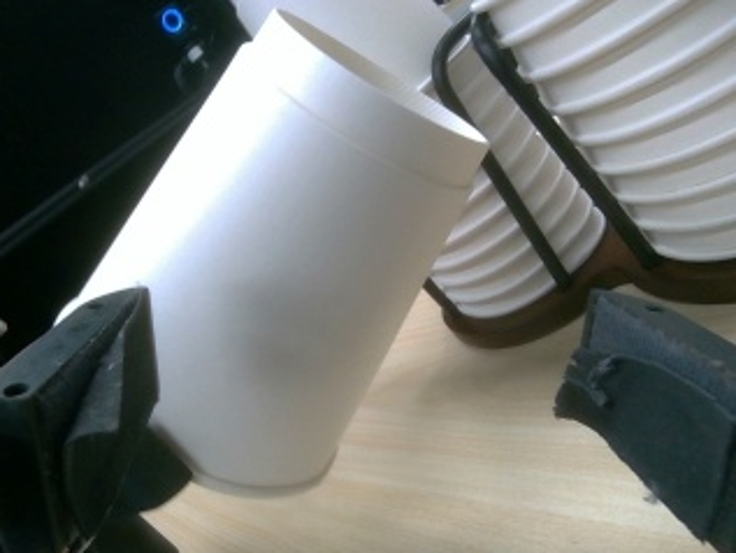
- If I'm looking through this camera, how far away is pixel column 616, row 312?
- That's 80 mm.
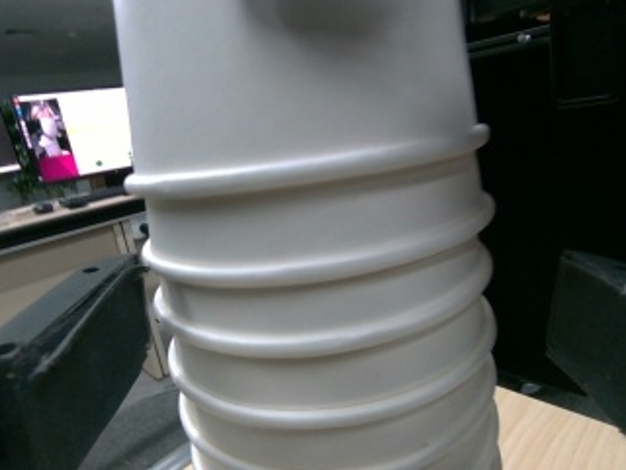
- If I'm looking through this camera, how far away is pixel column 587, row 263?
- That's 80 mm.
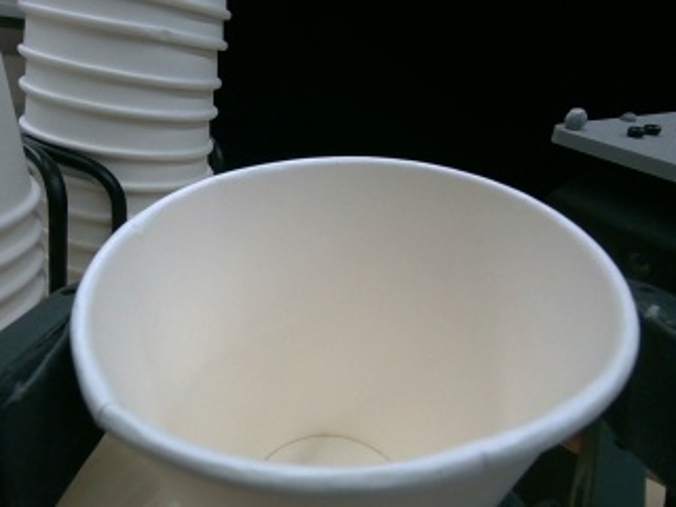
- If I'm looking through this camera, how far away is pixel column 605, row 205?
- That's 131 mm.
